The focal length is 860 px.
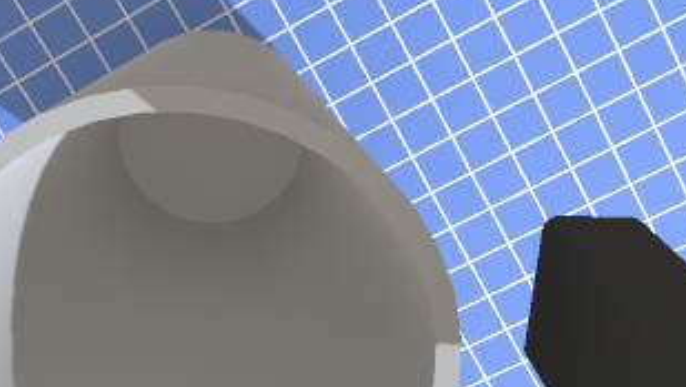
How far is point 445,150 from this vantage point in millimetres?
205

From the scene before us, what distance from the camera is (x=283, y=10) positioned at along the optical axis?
190 mm

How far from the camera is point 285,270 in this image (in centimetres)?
17.3

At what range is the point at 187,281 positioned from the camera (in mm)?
178
